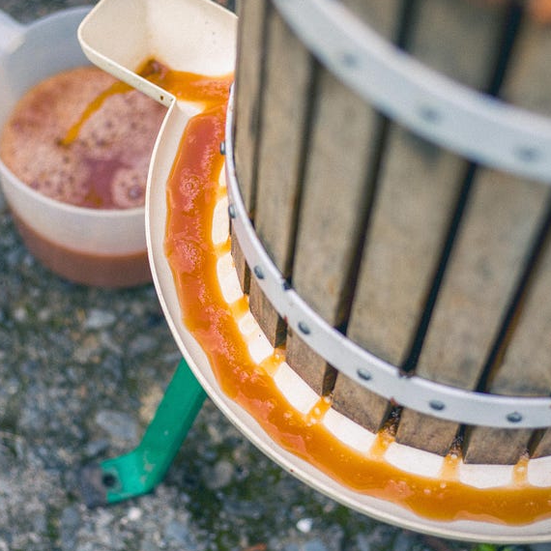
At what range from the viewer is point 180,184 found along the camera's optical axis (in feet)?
4.73

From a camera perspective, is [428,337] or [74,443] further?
[74,443]

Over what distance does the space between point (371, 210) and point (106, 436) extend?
1267mm

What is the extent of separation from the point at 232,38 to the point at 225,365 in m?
0.58

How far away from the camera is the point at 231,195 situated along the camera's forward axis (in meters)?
1.28

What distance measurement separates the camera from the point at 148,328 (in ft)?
7.27

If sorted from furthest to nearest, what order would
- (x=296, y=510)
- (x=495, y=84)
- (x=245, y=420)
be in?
(x=296, y=510) → (x=245, y=420) → (x=495, y=84)

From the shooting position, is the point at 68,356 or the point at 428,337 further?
the point at 68,356

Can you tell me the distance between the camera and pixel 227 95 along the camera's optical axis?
1.53 m

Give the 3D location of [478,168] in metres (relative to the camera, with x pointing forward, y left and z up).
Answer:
(0.88, -0.19, 0.10)

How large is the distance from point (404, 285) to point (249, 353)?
39 centimetres

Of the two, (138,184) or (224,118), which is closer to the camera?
(224,118)

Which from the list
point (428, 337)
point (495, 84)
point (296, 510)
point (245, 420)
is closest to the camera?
point (495, 84)

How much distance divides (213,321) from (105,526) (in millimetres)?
827

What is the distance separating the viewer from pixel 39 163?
2.17m

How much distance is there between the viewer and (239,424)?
1.30 m

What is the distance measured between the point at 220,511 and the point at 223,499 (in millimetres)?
27

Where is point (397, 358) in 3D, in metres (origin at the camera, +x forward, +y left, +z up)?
(1.16, -0.15, -0.10)

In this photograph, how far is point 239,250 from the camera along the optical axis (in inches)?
53.5

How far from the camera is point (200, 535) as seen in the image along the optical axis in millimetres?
1988

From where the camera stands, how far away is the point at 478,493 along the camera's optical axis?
130 centimetres

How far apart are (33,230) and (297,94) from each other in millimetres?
1280

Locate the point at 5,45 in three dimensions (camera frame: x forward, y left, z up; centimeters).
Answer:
(212, 62, 53)
